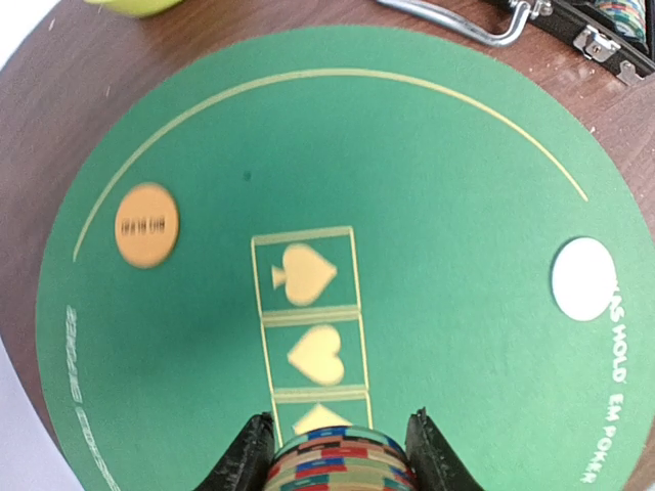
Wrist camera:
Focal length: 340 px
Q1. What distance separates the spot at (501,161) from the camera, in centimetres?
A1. The camera is separated from the spot at (501,161) by 17.4 centimetres.

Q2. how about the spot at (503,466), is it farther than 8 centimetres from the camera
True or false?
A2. True.

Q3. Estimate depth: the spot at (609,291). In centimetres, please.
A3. From the lens, the spot at (609,291) is about 16.6 centimetres away.

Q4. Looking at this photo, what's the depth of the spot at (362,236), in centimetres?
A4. Looking through the camera, the spot at (362,236) is about 18.0 centimetres away.

